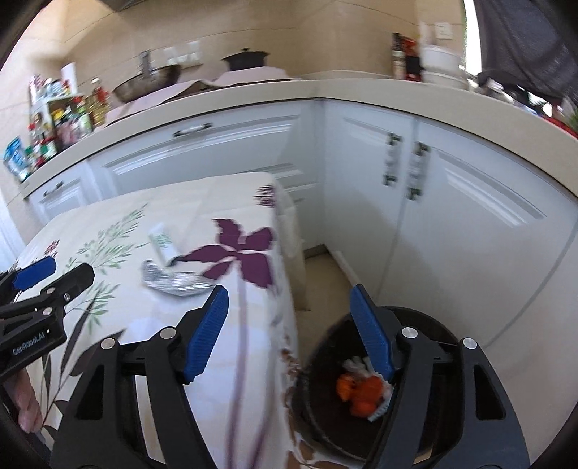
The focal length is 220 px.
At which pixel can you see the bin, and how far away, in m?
[426,325], 0.316 m

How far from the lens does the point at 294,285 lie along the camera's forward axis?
0.605 meters

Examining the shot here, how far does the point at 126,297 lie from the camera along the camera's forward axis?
185 mm

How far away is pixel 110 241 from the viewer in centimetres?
27.0

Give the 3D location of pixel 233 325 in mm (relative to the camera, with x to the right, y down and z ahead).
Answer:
(-45, 74, 162)

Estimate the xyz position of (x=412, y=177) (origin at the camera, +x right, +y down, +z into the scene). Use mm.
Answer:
(233, -105, 370)

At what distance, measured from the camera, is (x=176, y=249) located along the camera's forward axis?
23.0 cm

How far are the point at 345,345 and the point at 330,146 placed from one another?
0.604m

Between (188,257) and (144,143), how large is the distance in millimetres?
535

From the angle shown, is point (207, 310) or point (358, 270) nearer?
point (207, 310)

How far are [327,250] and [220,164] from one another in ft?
2.073

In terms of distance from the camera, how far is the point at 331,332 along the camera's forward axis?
0.324 meters

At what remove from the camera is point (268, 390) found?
4.87 inches

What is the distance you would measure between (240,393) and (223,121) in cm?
66.3

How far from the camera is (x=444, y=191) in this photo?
326mm

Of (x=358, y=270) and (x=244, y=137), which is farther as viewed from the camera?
(x=358, y=270)

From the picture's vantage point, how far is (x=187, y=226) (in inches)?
11.09

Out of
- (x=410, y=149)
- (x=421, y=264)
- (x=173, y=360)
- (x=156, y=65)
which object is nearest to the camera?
(x=173, y=360)
